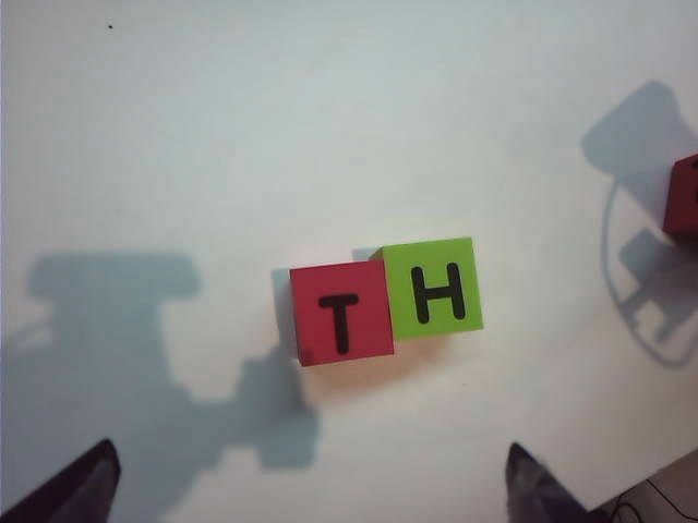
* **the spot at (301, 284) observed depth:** 10 in.
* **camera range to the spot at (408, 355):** 12 in.
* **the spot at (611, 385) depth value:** 13 in.
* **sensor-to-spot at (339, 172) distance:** 12 in.
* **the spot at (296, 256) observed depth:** 12 in.
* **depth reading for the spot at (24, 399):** 11 in.
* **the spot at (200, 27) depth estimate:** 12 in.
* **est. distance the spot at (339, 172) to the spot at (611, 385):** 9 in.
